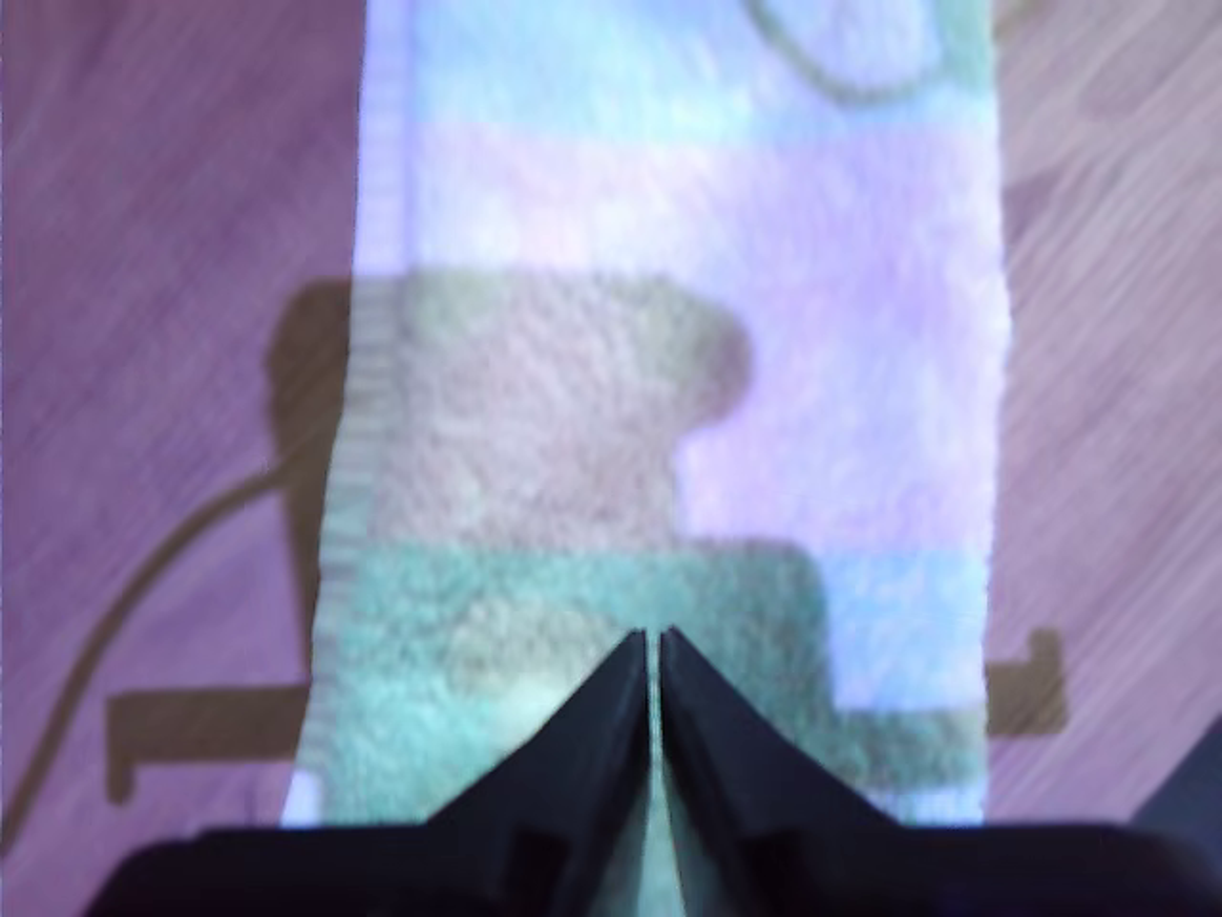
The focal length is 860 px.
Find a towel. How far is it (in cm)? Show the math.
Location: (669, 381)
Edges: (342, 413), (997, 413)
Apparent span = 997 - 342 = 655 px
Actual span: about 12.8 cm
Depth = focal length * actual span / apparent span = 860 * 12.8 / 655 = 16.8 cm
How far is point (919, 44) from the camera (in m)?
0.176
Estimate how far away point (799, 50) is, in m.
0.173
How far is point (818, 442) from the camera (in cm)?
15.7
